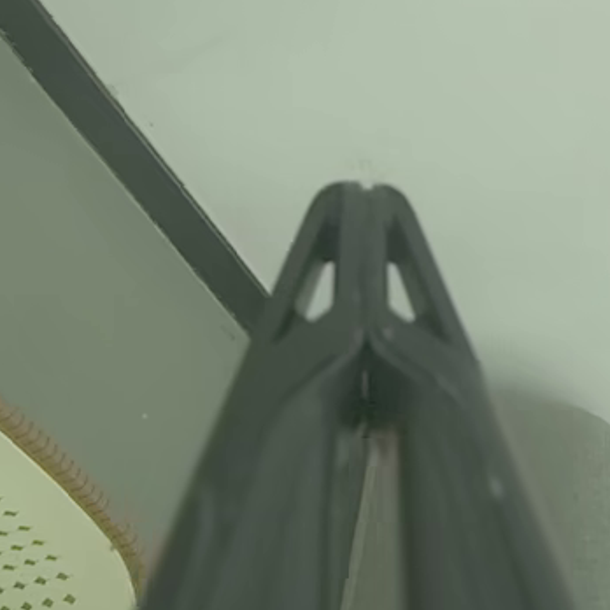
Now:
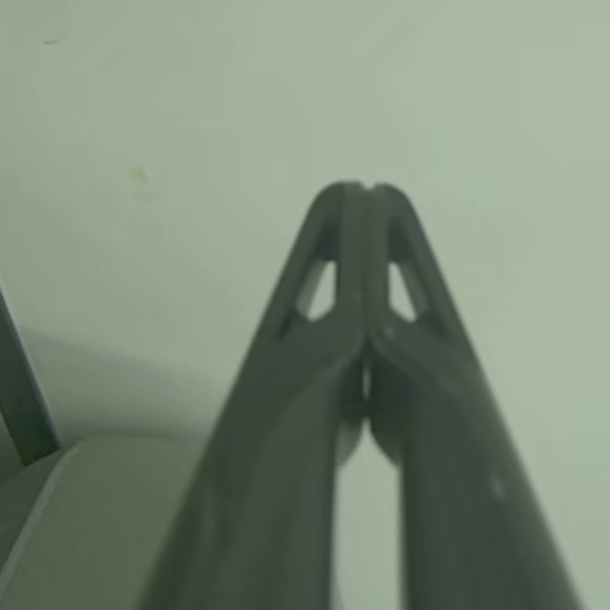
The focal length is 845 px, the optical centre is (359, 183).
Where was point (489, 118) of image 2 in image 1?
out of view
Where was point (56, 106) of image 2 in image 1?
[262, 117]
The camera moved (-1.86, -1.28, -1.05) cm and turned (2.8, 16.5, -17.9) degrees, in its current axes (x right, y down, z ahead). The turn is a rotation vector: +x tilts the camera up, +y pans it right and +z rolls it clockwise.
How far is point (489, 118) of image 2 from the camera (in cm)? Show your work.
Match in image 1: out of view, so can't triangulate
Depth by eye: about 64.2 cm
